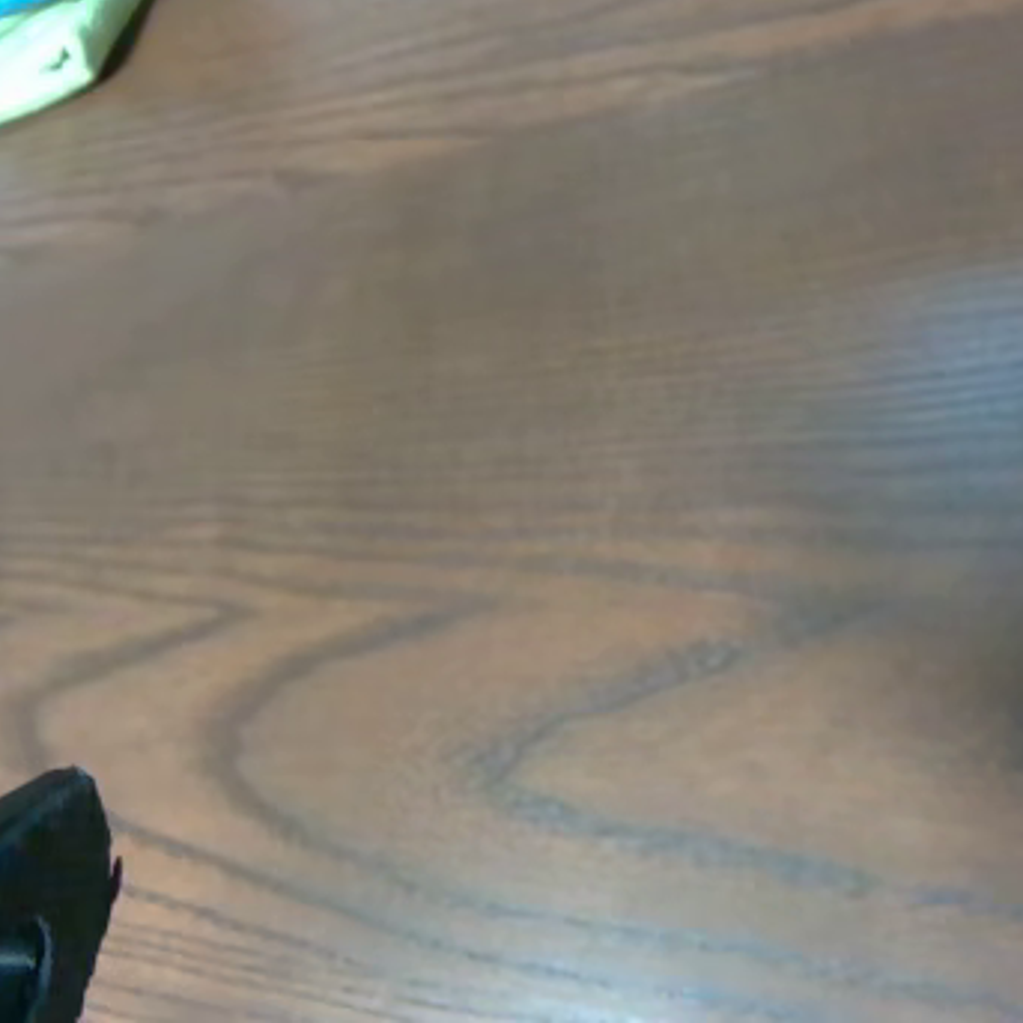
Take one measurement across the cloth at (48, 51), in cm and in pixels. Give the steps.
True size ≈ 4.5 cm
Endpoints: (26, 13), (72, 93)
Size in pixels = √((72 − 26)² + (93 − 13)²) = 92 px
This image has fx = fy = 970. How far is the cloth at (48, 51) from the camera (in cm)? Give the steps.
Depth = focal length × true size / size in pixels = 970 × 4.5 / 92 = 47.4 cm
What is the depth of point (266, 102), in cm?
43.0
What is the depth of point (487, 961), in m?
0.238
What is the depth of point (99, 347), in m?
0.409
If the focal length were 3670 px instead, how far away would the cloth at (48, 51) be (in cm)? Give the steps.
Depth = focal length × true size / size in pixels = 3670 × 4.5 / 92 = 179.5 cm
